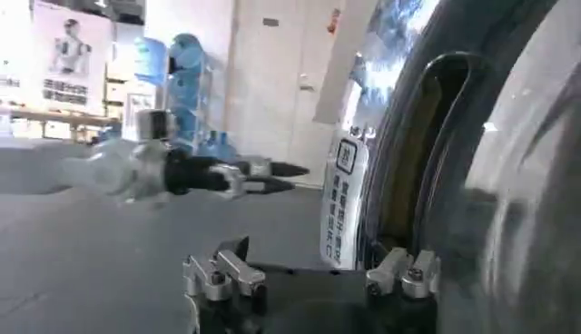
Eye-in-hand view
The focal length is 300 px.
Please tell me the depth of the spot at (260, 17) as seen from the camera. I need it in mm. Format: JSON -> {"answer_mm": 3495}
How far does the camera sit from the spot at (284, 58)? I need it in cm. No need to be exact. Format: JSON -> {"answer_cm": 354}
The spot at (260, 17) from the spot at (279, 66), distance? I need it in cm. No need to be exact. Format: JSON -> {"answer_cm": 60}
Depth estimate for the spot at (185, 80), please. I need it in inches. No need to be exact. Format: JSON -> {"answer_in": 125}
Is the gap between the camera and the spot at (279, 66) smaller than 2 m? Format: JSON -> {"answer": false}
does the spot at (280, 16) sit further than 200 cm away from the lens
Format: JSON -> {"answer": true}
